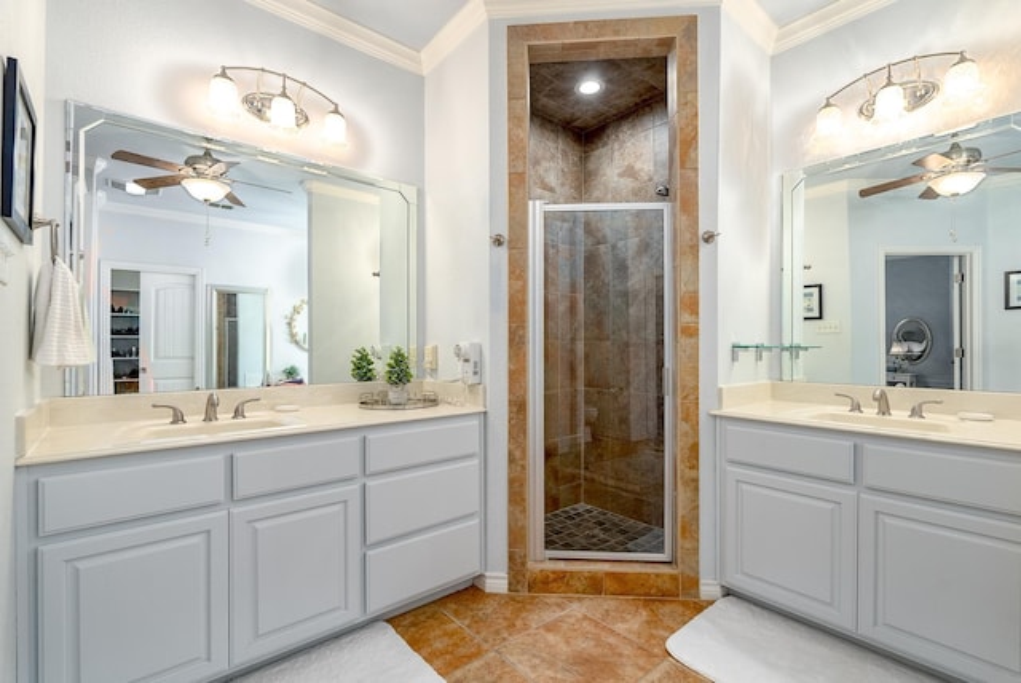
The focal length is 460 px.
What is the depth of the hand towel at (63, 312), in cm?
145.5
